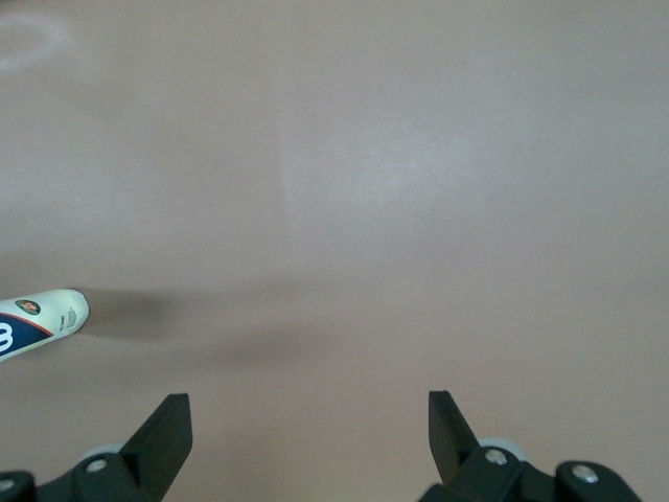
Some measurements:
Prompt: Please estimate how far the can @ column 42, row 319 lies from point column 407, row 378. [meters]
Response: Around 0.525 m.

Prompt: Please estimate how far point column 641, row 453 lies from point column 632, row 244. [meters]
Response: Around 0.348 m.

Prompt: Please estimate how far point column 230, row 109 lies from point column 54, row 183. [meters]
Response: Around 0.294 m.

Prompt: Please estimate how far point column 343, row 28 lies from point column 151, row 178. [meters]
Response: Around 0.367 m.

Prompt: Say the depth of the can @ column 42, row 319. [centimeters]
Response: Around 52.2 cm.

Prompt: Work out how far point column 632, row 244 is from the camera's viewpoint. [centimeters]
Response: Around 63.0 cm.

